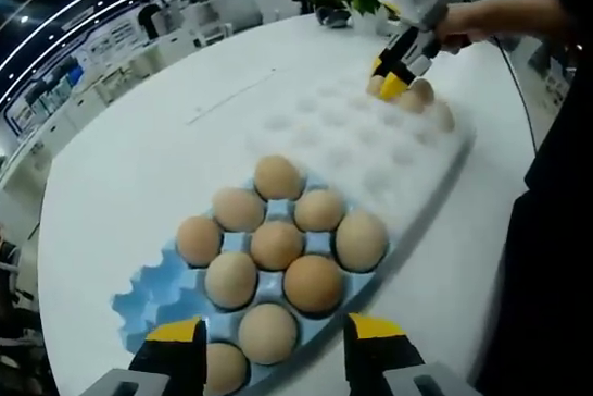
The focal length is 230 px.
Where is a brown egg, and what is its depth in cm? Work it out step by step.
Pixel: (278, 240)
Endpoints: (256, 263), (293, 226)
Span in the image = √((293 - 256)² + (263 - 226)²) = 52 px
Physical span ≈ 3.8 cm
Depth = focal length × physical span / span in the image = 230 × 3.8 / 52 = 16.8 cm
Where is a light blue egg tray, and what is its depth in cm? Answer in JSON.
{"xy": [167, 294], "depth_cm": 17.7}
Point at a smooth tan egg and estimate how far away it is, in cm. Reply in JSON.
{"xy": [268, 326], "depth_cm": 13.2}
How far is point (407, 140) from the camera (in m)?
0.225
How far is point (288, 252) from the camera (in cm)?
16.2
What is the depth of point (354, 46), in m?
0.511
